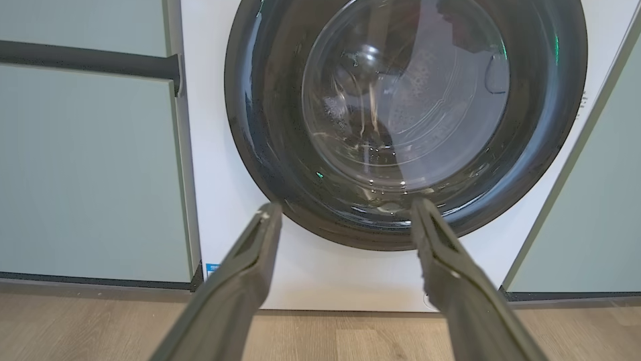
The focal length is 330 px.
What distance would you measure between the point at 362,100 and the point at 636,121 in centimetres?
48.5

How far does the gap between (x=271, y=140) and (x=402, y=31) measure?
231mm

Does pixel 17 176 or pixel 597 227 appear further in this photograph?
pixel 597 227

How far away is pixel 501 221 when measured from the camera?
1.874 ft

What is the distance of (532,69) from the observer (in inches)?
16.52

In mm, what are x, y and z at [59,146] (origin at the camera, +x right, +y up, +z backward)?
(-370, 48, -493)

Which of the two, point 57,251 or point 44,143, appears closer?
point 44,143

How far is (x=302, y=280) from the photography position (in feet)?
2.071

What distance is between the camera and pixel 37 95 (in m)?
0.453

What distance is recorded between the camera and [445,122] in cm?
49.2

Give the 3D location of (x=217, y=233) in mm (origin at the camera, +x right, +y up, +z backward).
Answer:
(-169, -87, -569)

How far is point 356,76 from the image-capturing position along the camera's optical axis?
0.458m

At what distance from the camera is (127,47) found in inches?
16.56

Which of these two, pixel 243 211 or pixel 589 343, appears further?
pixel 589 343

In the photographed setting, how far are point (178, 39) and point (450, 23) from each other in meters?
0.349

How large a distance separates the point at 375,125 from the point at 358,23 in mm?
149

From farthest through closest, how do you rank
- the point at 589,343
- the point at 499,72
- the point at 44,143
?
1. the point at 589,343
2. the point at 44,143
3. the point at 499,72

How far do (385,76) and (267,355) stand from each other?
1.746ft

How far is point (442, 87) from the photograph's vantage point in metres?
0.465

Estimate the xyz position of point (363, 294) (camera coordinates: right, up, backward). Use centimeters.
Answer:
(8.7, -22.9, -66.0)

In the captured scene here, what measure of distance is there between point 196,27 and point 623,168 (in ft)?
2.440

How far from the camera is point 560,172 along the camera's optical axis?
532 mm

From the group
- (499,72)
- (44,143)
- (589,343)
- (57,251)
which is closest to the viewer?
(499,72)
